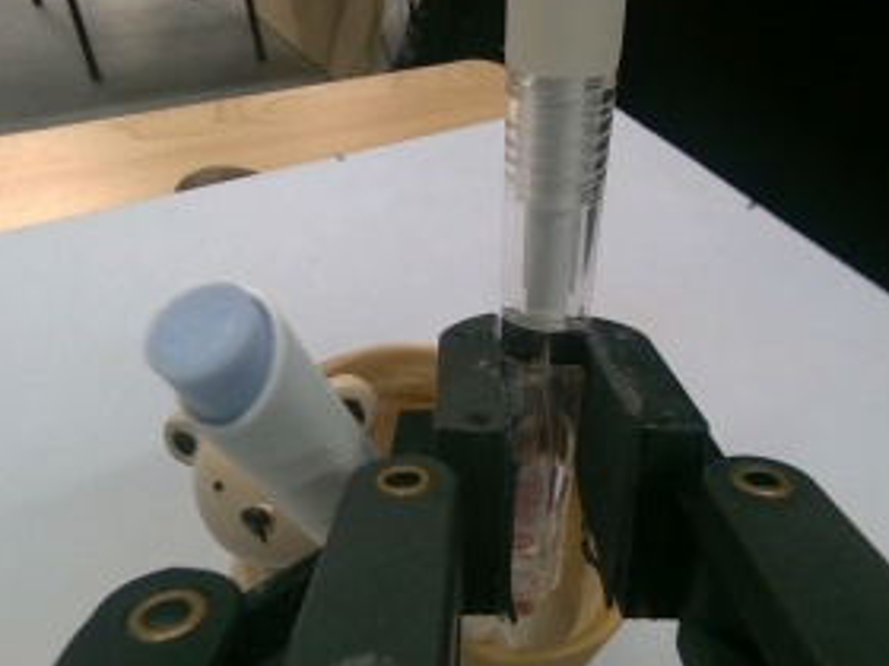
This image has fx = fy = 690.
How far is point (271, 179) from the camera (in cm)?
31.7
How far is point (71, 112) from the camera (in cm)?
150.2
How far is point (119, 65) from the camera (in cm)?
168.2
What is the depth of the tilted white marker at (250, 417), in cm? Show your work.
Real span ≈ 1.2 cm
Edge pixels: (213, 444), (319, 368)
Span in pixels = √((319 - 213)² + (444 - 368)²) = 130 px
Depth = focal length · real span / span in pixels = 690 · 1.2 / 130 = 6.4 cm
